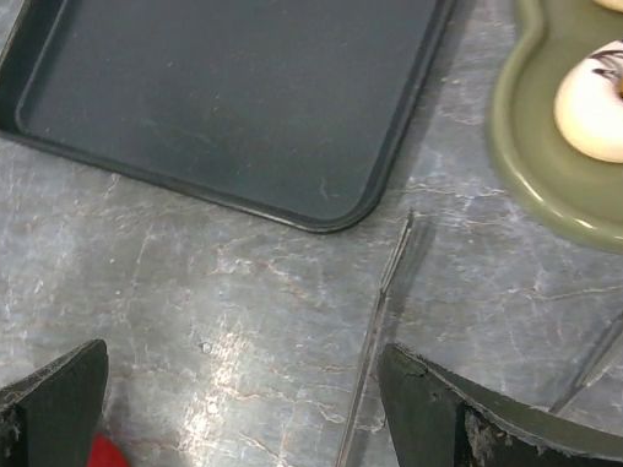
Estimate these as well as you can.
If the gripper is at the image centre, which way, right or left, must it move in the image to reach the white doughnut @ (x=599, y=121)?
right
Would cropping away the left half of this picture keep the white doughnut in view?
yes
